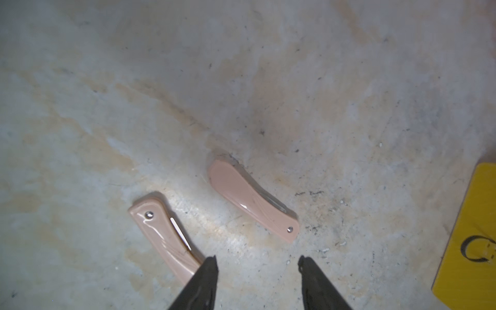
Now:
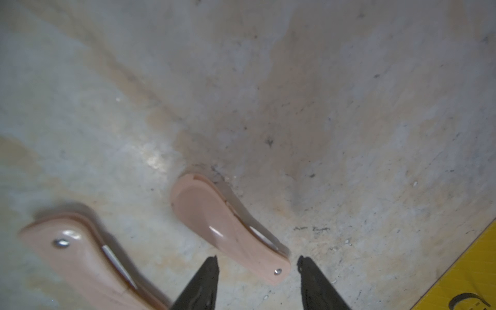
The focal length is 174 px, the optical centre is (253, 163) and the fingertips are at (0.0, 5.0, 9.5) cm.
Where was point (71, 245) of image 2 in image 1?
[154, 216]
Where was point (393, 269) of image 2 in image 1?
[396, 226]
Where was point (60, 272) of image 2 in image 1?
[149, 238]
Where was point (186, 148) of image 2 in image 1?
[213, 145]
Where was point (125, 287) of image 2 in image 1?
[185, 249]
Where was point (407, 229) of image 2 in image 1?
[392, 185]
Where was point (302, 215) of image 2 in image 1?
[298, 182]
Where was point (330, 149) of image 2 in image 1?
[303, 130]
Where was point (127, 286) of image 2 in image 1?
[186, 248]
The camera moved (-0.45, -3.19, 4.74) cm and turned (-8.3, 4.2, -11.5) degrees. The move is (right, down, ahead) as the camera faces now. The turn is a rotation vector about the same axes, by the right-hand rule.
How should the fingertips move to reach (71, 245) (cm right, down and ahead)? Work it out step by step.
In image 1: (154, 216)
Lens distortion: small
With the camera's turn undone = (154, 216) rotated by (8.3, -4.2, 11.5) degrees = (133, 169)
Disparity in y = 169 - 245 = -76 px
Pixels from centre = 169 - 163 = 6 px
Depth = (focal length * move down - pixels from centre * move ahead) / disparity = (174 * (-3.19) - 6 * 4.74) / (-76) = (-555.06 - 28.44) / (-76) = -583.5 / (-76) = 7.7 cm
Right of the camera: about -8.1 cm
Down from the camera: about 3.4 cm
Offset = (right, down, depth) - fingertips = (-8.1, 3.4, 7.7) - (0.0, 5.0, 9.5) = (-8.1, -1.6, -1.8) cm
Between the fingers? no
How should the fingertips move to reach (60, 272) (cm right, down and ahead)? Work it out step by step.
In image 1: (149, 238)
Lens distortion: small
With the camera's turn undone = (149, 238) rotated by (8.3, -4.2, 11.5) degrees = (125, 190)
Disparity in y = 190 - 272 = -82 px
Pixels from centre = 190 - 163 = 27 px
Depth = (focal length * move down - pixels from centre * move ahead) / disparity = (174 * (-3.19) - 27 * 4.74) / (-82) = (-555.06 - 127.98) / (-82) = -683.04 / (-82) = 8.3 cm
Right of the camera: about -9.3 cm
Down from the camera: about 4.9 cm
Offset = (right, down, depth) - fingertips = (-9.3, 4.9, 8.3) - (0.0, 5.0, 9.5) = (-9.3, -0.1, -1.2) cm
Between the fingers? no
